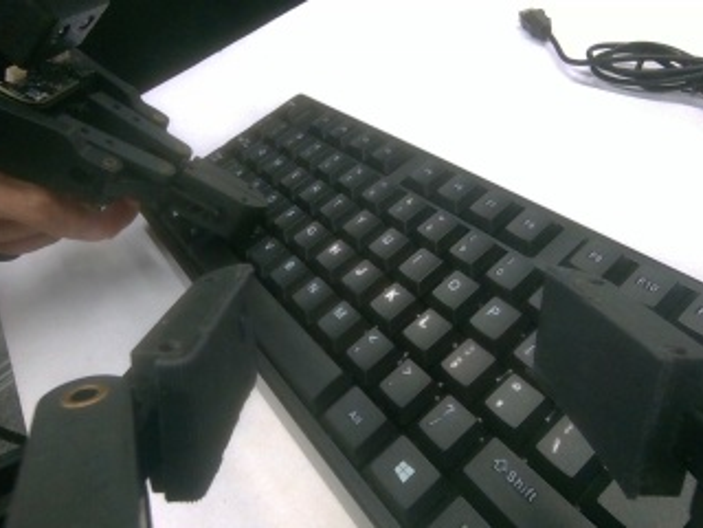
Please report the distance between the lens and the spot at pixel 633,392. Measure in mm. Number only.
71
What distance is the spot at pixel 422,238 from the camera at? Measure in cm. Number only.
19.8
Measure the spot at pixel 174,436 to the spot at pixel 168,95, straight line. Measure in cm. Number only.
41.3
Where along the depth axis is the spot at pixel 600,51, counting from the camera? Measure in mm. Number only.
280
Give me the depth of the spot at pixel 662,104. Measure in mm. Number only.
246
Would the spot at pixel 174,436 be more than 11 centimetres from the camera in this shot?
no
